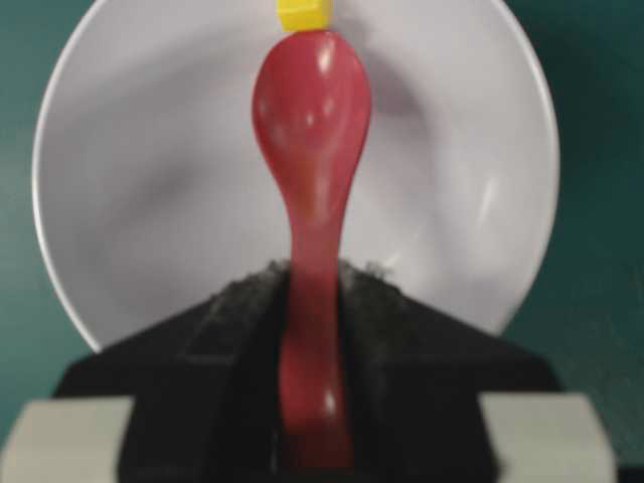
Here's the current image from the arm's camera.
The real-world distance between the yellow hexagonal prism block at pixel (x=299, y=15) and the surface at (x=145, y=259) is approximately 0.095 m.
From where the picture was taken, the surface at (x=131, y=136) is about 0.223 m away.
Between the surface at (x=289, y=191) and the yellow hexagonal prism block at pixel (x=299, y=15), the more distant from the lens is the yellow hexagonal prism block at pixel (x=299, y=15).
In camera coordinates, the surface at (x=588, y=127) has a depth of 0.242 m.
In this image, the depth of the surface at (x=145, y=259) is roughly 0.224 m.
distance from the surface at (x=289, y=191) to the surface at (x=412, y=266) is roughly 0.073 m
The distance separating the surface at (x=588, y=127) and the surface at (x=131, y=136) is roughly 0.165 m.
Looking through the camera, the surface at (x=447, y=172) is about 0.224 m away.
